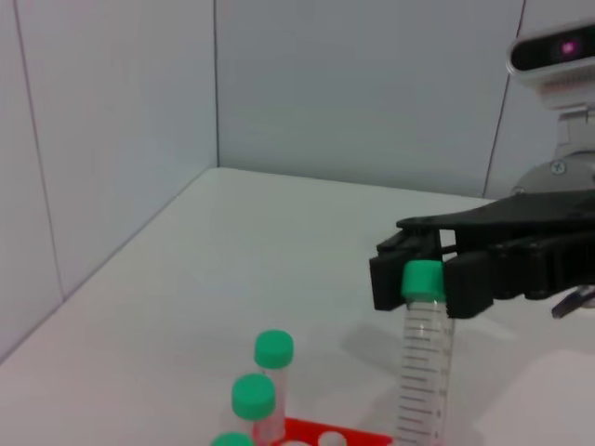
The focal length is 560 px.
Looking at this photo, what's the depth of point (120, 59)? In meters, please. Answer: 0.525
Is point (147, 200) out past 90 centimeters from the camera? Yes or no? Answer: no
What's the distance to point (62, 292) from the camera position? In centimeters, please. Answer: 50.3
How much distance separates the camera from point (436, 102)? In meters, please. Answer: 0.721
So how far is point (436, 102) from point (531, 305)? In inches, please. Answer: 11.6
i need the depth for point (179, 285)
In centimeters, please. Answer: 53.8
